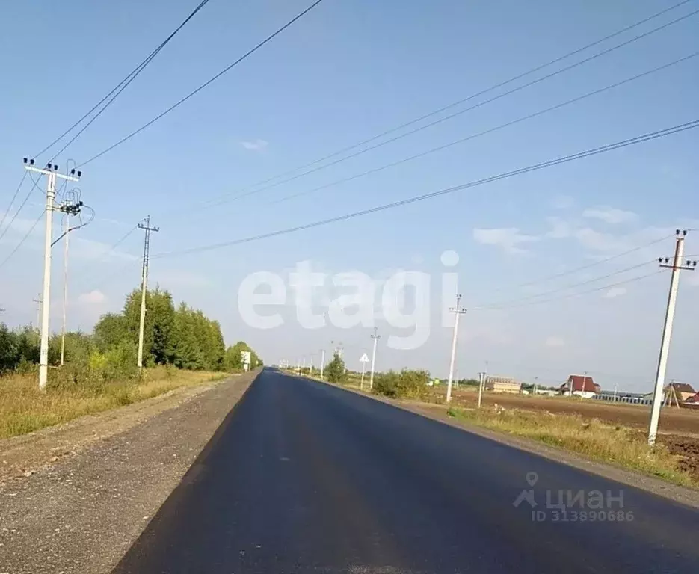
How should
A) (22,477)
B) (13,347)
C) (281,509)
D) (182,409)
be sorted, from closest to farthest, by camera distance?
(281,509) → (22,477) → (182,409) → (13,347)

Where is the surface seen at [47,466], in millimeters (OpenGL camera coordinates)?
(-4896, -2902, -11062)

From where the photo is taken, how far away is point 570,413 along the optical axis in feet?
209

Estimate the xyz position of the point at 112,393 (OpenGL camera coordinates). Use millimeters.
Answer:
(-10212, -4591, -29406)

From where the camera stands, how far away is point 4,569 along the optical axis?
18.5 feet

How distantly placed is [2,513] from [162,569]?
9.94 ft

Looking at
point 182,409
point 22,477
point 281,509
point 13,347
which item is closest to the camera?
point 281,509

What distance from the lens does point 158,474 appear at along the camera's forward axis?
10.7m

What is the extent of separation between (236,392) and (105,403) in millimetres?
14328

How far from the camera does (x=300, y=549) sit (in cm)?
653

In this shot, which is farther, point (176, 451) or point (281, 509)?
point (176, 451)

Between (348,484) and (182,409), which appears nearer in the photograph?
(348,484)

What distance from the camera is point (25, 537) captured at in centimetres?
664

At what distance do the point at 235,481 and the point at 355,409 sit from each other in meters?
19.9

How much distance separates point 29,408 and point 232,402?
1130cm

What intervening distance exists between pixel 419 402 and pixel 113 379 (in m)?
27.3

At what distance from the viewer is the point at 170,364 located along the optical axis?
249 feet

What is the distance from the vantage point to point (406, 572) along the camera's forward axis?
19.4 feet

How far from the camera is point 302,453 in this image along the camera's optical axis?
13594 mm

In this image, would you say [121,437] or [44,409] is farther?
[44,409]

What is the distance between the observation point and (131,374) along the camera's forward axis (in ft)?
138

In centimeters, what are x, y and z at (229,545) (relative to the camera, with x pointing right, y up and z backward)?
(-116, -249, -657)

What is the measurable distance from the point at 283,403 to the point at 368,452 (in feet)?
53.3
